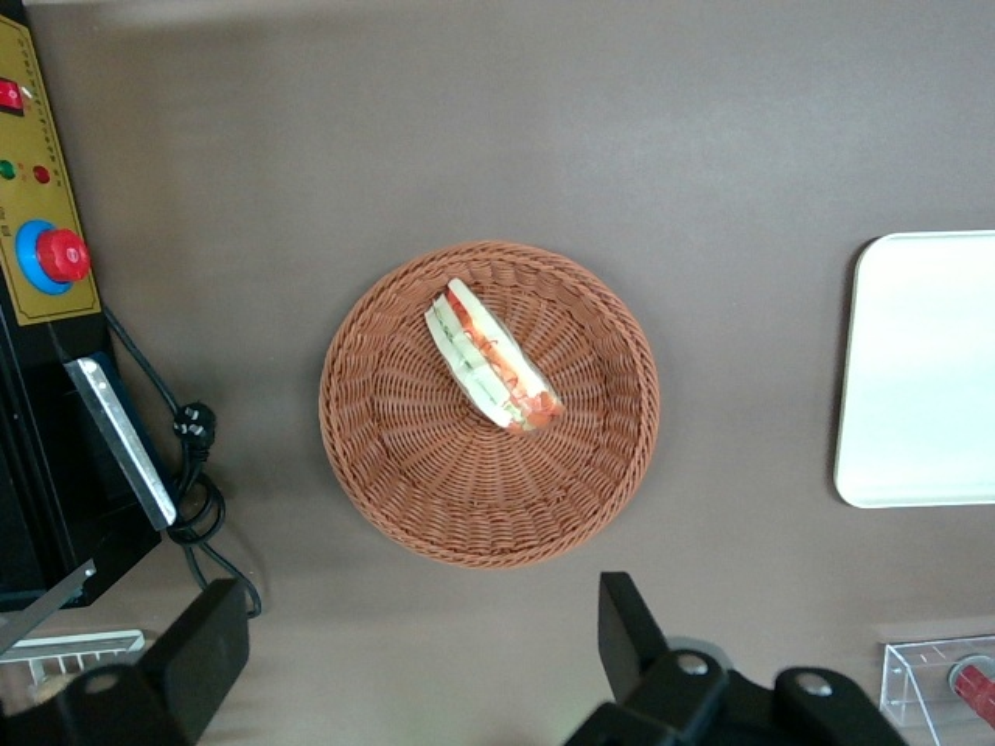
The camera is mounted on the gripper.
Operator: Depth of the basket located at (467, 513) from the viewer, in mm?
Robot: Depth: 588 mm.
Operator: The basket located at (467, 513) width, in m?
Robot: Around 0.296 m across.
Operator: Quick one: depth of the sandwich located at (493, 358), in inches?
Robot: Roughly 18.5 in.
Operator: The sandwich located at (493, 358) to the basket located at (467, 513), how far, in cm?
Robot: Straight line: 19.0 cm.
